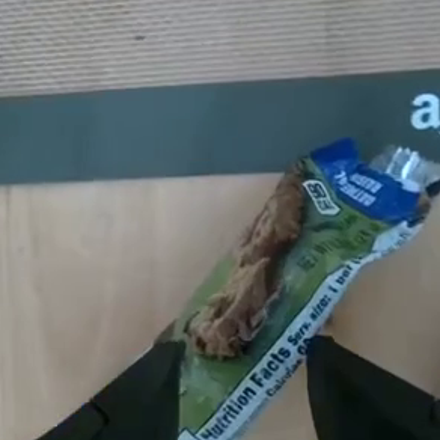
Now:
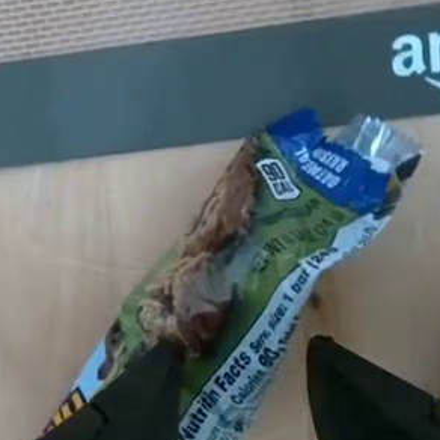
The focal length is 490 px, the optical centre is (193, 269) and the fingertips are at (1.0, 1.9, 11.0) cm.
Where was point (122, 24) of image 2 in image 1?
[179, 67]
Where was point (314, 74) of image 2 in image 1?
[344, 118]
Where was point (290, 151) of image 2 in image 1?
[330, 174]
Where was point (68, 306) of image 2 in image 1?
[111, 305]
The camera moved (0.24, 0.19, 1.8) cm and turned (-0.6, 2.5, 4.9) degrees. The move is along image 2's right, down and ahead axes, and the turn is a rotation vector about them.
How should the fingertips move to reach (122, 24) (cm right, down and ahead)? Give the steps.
Same point in image 1: (179, 67)
Lens distortion: small
Corrected for the turn = (179, 67) rotated by (0.6, -2.5, -4.9) degrees = (140, 63)
Disparity in y = 63 - 24 = 39 px
Pixels from centre = 63 - 269 = -206 px
Depth = (focal length × move down - pixels from centre × move ahead) / disparity = (490 × 0.19 - (-206) × 1.8) / 39 = (93.1 - (-370.8)) / 39 = 463.9 / 39 = 11.9 cm
Right of the camera = (x - centre x) × depth / focal length = (122 - 193) × 11.9 / 490 = -1.7 cm
Down from the camera = (y - centre y) × depth / focal length = (24 - 269) × 11.9 / 490 = -6.0 cm
From the fingertips = (right, down, depth) - fingertips = (-1.7, -6.0, 11.9) - (1.0, 1.9, 11.0) = (-2.7, -7.9, 0.9) cm
Between the fingers? no
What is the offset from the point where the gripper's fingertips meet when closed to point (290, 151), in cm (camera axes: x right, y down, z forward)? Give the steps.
Same point in image 1: (330, 174)
Lens distortion: small
Corrected for the turn = (330, 174) rotated by (0.6, -2.5, -4.9) degrees = (299, 159)
Disparity in x = 299 - 290 = 9 px, too small to triangulate
Depth by eye ≈ 10.4 cm
Right of the camera = (x - centre x) × depth / focal length = (290 - 193) × 10.4 / 490 = 2.1 cm
Down from the camera = (y - centre y) × depth / focal length = (151 - 269) × 10.4 / 490 = -2.5 cm
From the fingertips = (right, down, depth) - fingertips = (2.1, -2.5, 10.4) - (1.0, 1.9, 11.0) = (1.1, -4.4, -0.6) cm
Between the fingers? no
